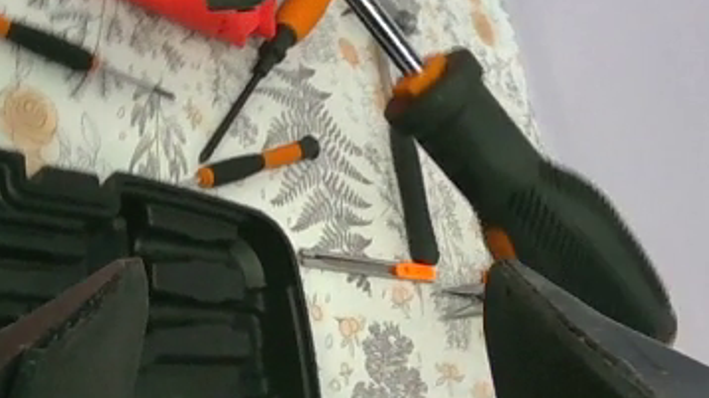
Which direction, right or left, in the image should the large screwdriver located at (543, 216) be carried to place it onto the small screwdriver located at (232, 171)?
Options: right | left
left
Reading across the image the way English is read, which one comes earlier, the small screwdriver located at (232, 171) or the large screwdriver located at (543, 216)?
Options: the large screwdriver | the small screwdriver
the small screwdriver
